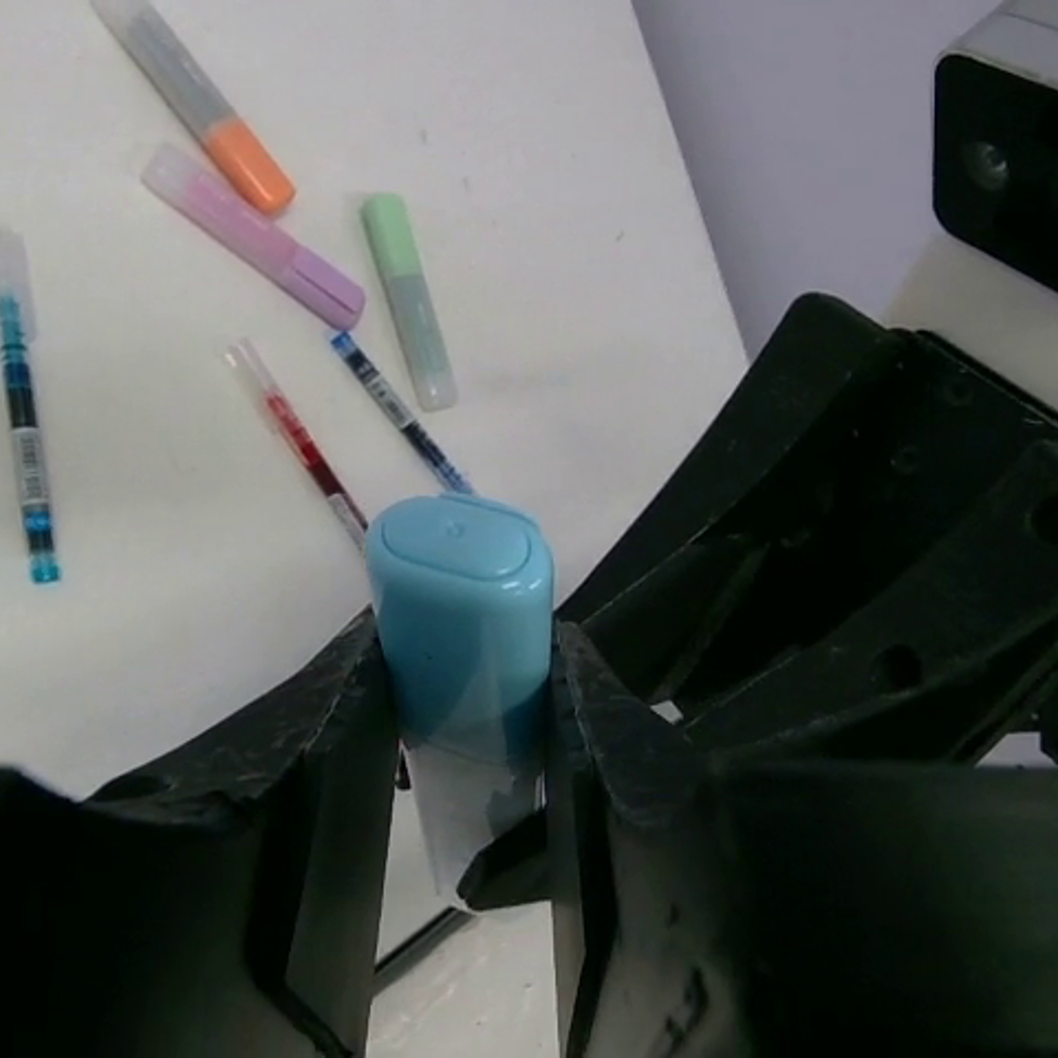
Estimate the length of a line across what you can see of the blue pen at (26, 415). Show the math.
Actual span ≈ 14.2 cm
Opposite edges: (1, 230), (49, 582)
Span in pixels = √((49 - 1)² + (582 - 230)²) = 355 px
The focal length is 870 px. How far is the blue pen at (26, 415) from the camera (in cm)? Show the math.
Distance = focal length · actual span / span in pixels = 870 · 14.2 / 355 = 34.8 cm
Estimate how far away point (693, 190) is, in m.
0.716
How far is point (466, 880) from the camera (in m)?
0.145
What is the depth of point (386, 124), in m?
0.493
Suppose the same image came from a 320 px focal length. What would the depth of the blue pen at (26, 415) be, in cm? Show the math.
Distance = focal length · actual span / span in pixels = 320 · 14.2 / 355 = 12.8 cm
